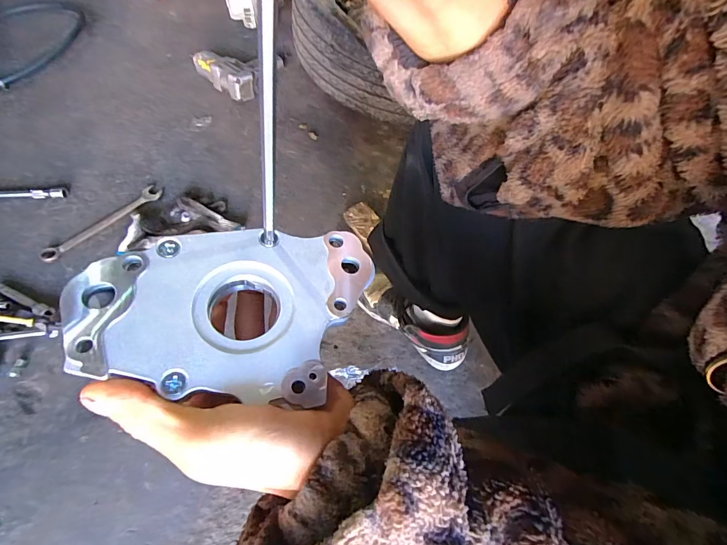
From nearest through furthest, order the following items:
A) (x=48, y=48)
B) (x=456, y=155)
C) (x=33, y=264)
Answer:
(x=456, y=155)
(x=33, y=264)
(x=48, y=48)

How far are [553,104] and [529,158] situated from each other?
0.131ft

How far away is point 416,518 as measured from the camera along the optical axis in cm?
14.1

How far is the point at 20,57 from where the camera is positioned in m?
1.007

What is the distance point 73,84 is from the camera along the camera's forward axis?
96.8 centimetres

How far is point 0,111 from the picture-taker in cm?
90.1

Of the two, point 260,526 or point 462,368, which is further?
point 462,368

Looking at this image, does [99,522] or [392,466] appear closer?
[392,466]

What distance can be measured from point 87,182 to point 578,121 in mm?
950

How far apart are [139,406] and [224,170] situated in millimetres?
801

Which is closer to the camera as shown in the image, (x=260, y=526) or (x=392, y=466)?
(x=392, y=466)

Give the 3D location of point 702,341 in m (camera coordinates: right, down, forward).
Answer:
(0.189, 0.039, 0.206)

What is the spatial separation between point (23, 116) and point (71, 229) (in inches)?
15.73

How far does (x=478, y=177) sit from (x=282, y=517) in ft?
0.868

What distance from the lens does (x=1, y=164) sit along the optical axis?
2.722 ft

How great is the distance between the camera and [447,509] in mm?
147

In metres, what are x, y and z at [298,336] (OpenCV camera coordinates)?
(-0.036, 0.035, 0.201)

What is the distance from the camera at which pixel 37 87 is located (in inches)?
37.46

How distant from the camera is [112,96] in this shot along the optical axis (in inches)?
37.96

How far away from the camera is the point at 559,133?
235 mm

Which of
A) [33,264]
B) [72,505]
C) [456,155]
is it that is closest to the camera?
[456,155]

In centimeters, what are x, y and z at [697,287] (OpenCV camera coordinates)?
(27.0, 1.2, 29.9)

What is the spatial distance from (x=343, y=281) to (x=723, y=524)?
10.90 inches
